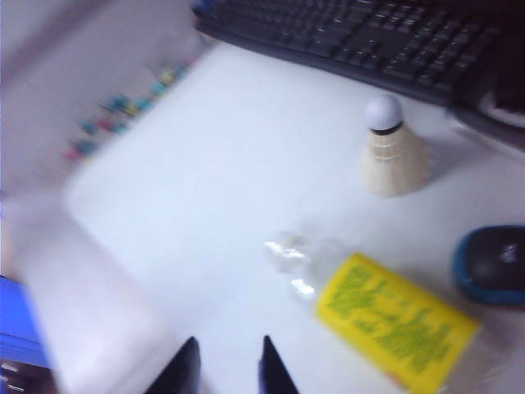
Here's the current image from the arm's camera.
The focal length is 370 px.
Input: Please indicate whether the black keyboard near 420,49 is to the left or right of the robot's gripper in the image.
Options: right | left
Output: right
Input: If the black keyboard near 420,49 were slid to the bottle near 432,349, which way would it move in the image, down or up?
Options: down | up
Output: down
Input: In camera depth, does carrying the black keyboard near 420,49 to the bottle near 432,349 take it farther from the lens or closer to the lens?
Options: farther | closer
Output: closer
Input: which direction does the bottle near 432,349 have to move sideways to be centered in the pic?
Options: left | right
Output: left
